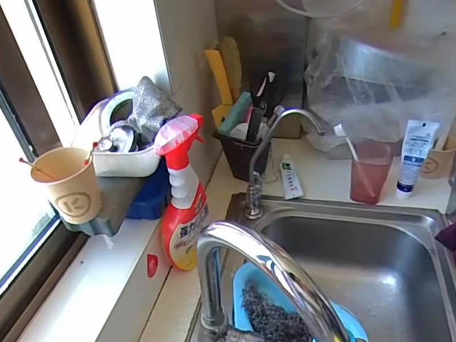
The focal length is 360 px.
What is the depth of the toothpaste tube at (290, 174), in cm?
80.7
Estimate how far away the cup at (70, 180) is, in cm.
46.2
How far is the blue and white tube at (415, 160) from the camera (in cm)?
68.6
